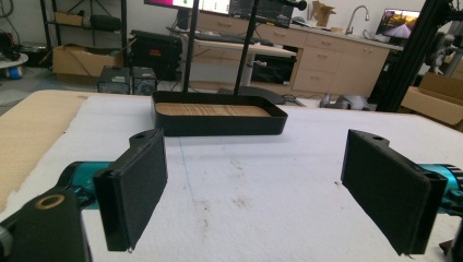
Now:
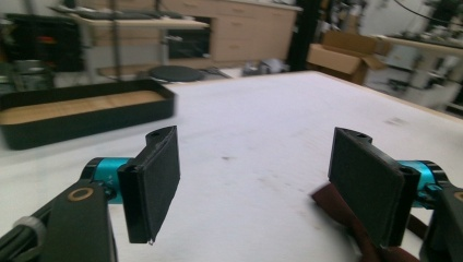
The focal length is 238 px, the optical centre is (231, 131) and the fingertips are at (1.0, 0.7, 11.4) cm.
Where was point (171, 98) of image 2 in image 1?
[283, 117]
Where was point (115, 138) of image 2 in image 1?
[233, 142]
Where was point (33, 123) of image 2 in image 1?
[180, 117]
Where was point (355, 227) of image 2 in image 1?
out of view
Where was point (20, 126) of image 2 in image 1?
[170, 117]
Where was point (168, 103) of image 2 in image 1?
[280, 121]
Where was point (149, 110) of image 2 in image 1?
[262, 124]
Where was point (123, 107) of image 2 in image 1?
[242, 117]
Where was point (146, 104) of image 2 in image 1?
[261, 118]
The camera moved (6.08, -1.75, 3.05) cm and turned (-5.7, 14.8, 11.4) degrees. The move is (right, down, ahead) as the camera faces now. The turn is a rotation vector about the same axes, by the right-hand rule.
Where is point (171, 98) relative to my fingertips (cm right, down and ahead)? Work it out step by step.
In image 1: (283, 117)
Lens distortion: small
With the camera's turn undone = (283, 117) rotated by (5.7, -14.8, -11.4) degrees = (215, 90)
Disparity in x = 215 - 171 = 44 px
Pixels from centre = 215 - 231 = -16 px
Depth = (focal length * move right - pixels from centre * move ahead) / disparity = (238 * 6.08 - (-16) * 3.05) / 44 = (1447.04 - (-48.8)) / 44 = 1495.84 / 44 = 34.0 cm
Right of the camera = (x - centre x) * depth / focal length = (171 - 231) * 34.0 / 238 = -8.6 cm
Down from the camera = (y - centre y) * depth / focal length = (98 - 131) * 34.0 / 238 = -4.7 cm
From the fingertips = (right, down, depth) - fingertips = (-8.6, -4.7, 34.0) - (1.0, 0.7, 11.4) = (-9.6, -5.4, 22.6) cm
Between the fingers? no
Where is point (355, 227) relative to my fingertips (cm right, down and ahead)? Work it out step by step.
In image 1: out of view, so can't triangulate
Depth by eye: about 19.1 cm
Right of the camera: about 10.1 cm
Down from the camera: about 7.9 cm
From the fingertips = (right, down, depth) - fingertips = (10.1, 7.9, 19.1) - (1.0, 0.7, 11.4) = (9.1, 7.2, 7.7) cm
Between the fingers? no
